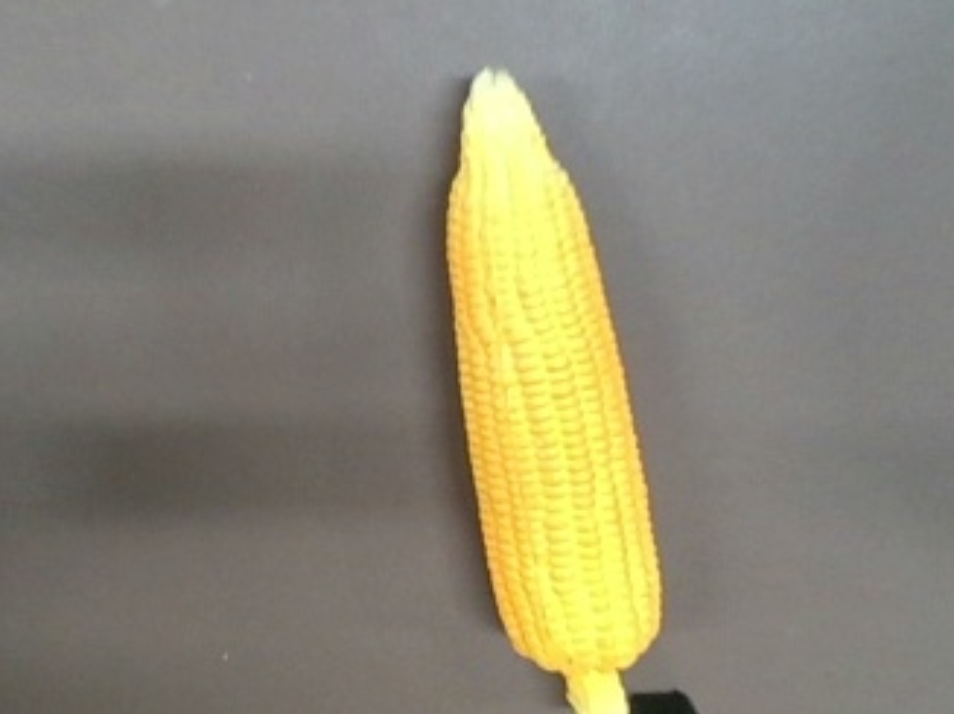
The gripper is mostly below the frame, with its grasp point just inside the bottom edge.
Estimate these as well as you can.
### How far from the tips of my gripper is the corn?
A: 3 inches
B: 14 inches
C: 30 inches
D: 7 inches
D

